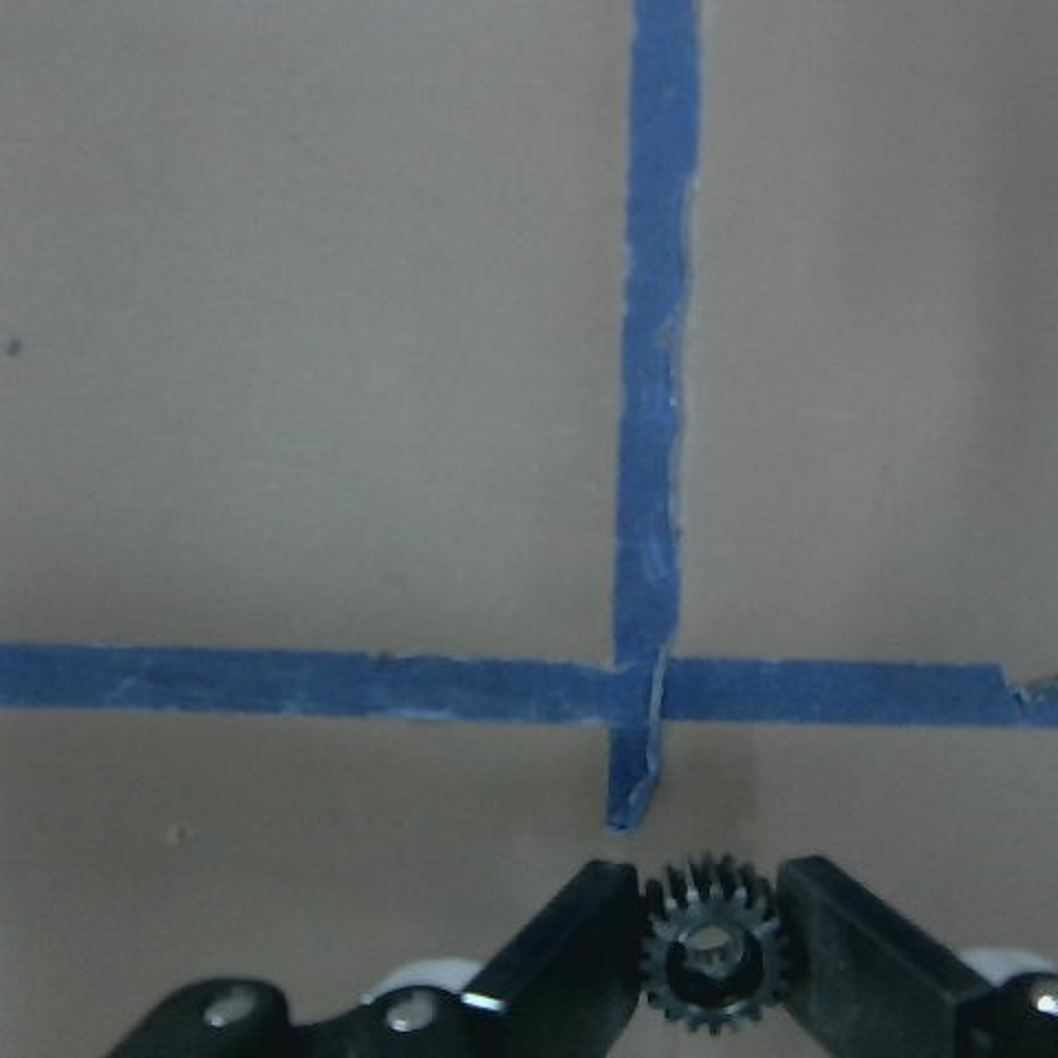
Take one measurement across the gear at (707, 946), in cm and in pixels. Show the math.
Real span ≈ 2.0 cm
Edges: (641, 965), (779, 926)
Span in pixels = √((779 - 641)² + (965 - 926)²) = 143 px
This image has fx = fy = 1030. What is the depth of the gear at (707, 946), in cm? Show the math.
Depth = focal length × real span / span in pixels = 1030 × 2.0 / 143 = 14.4 cm
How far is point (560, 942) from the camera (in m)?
0.121
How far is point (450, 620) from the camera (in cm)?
16.4
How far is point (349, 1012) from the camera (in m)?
0.106
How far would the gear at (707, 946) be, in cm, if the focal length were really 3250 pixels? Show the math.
Depth = focal length × real span / span in pixels = 3250 × 2.0 / 143 = 45.5 cm
